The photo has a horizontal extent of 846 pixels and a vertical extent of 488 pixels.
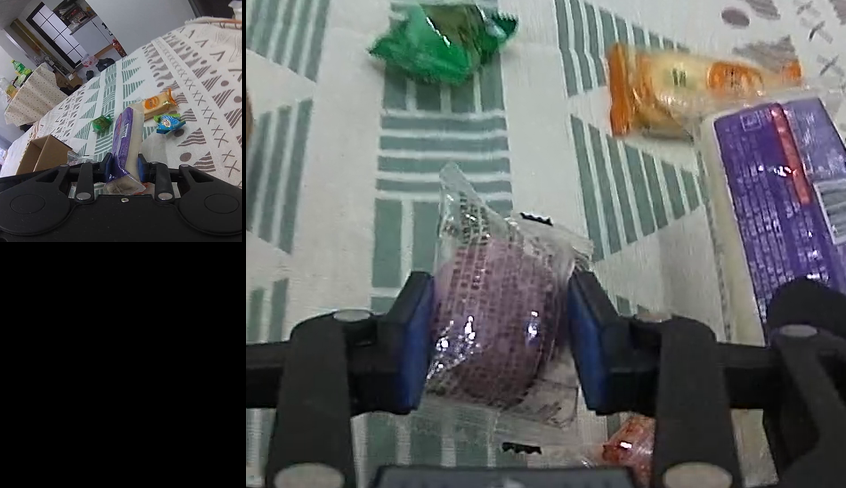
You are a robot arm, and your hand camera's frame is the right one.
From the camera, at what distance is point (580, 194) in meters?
0.273

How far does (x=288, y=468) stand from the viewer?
6.5 centimetres

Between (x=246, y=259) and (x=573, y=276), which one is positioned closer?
(x=573, y=276)

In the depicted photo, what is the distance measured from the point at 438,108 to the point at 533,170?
0.164 ft

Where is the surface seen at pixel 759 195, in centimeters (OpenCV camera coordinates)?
(6.4, -1.3, 19.0)

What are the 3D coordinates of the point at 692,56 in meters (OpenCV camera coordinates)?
(0.070, -0.087, 0.299)

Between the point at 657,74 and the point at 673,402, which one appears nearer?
the point at 673,402

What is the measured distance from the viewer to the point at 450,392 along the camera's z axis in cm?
13.4

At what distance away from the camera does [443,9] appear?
26.4 centimetres

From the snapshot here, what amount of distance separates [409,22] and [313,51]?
51 mm

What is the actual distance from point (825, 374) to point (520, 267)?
0.072 metres

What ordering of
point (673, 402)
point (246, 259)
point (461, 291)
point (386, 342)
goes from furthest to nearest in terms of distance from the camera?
point (246, 259) → point (461, 291) → point (386, 342) → point (673, 402)

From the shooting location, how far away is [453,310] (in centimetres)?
13.5

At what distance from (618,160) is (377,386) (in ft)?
0.670

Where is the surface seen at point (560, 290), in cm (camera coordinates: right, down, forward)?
(0.3, 1.0, 14.1)

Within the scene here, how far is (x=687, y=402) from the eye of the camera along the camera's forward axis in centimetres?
8.1

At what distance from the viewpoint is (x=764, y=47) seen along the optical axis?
34.1 cm

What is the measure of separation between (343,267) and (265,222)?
0.035 meters

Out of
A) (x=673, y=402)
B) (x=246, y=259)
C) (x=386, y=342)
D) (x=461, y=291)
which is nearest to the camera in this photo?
(x=673, y=402)

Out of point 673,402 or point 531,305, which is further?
point 531,305

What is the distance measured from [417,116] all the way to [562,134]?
63mm

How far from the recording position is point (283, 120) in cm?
25.5

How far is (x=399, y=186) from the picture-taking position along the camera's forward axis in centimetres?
25.6
